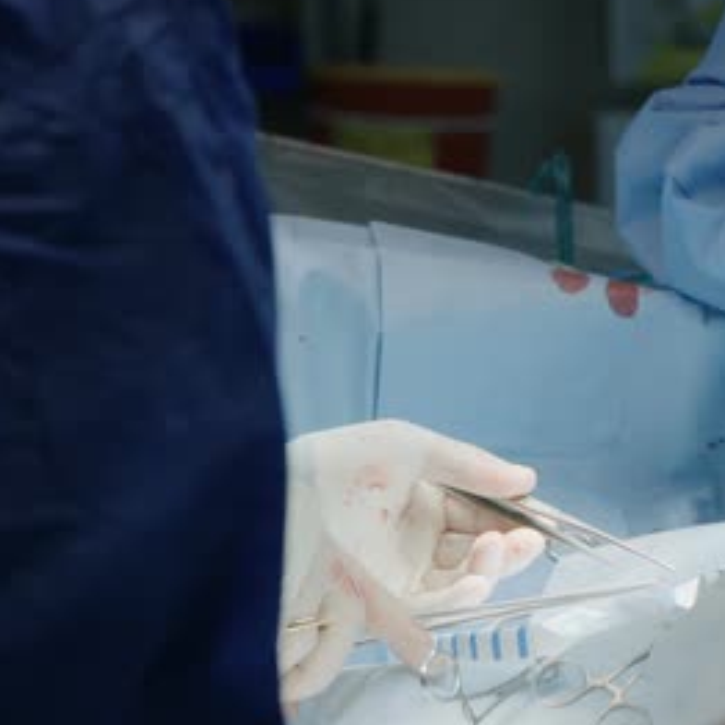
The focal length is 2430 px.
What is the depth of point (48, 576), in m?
0.835
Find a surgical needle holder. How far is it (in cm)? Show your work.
Position in the image: (554, 524)
Edge pixels: (444, 485), (673, 568)
Apparent span = √((673 − 444)² + (568 − 485)²) = 244 px
Actual span ≈ 12.2 cm
Distance = focal length × actual span ÷ apparent span = 2430 × 12.2 ÷ 244 = 121.5 cm
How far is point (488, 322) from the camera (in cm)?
136.3
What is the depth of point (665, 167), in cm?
143.4
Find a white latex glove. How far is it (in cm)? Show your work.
Position in the image: (388, 540)
Edge pixels: (278, 651), (480, 449)
Apparent span = √((480 − 278)² + (651 − 449)²) = 286 px
Actual span ≈ 13.7 cm
Distance = focal length × actual span ÷ apparent span = 2430 × 13.7 ÷ 286 = 116.4 cm
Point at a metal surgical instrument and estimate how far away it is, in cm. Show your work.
Position in the image: (491, 610)
Edge pixels: (286, 632), (654, 585)
Apparent span = √((654 − 286)² + (632 − 585)²) = 371 px
Actual span ≈ 17.5 cm
Distance = focal length × actual span ÷ apparent span = 2430 × 17.5 ÷ 371 = 114.6 cm
